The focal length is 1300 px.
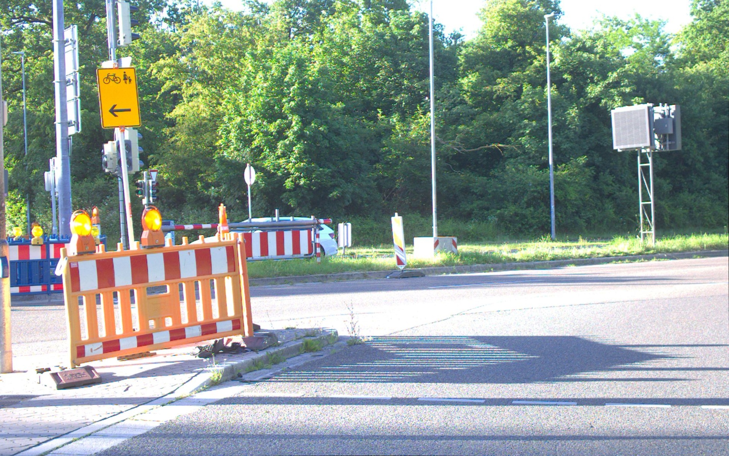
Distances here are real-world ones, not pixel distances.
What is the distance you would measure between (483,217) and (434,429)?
2023 inches

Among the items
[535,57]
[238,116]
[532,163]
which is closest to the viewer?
[238,116]

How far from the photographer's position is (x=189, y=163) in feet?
199

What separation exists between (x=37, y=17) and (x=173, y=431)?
6811cm

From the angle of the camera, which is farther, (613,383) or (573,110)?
(573,110)

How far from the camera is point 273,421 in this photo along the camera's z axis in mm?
9081

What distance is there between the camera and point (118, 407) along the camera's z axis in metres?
9.72

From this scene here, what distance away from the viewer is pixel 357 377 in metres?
11.3

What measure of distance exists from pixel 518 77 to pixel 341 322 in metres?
50.2

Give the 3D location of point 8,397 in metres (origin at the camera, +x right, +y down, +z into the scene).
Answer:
(-2.83, 1.38, 10.41)

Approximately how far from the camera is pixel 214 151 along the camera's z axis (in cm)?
6191

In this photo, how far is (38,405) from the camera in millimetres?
9881

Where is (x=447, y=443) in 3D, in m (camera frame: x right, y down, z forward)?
(0.55, 1.40, 8.35)

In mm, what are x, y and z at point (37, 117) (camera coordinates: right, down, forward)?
(-17167, -5537, 68733)

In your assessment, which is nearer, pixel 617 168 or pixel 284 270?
pixel 284 270

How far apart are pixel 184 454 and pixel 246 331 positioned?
15.3 ft

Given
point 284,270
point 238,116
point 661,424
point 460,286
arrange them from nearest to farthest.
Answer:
1. point 661,424
2. point 460,286
3. point 284,270
4. point 238,116

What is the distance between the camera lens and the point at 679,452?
8.04 metres

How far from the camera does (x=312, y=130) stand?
55.0m

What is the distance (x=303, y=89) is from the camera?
55.6m

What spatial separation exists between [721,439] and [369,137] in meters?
48.7

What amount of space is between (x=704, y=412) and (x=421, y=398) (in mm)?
2155
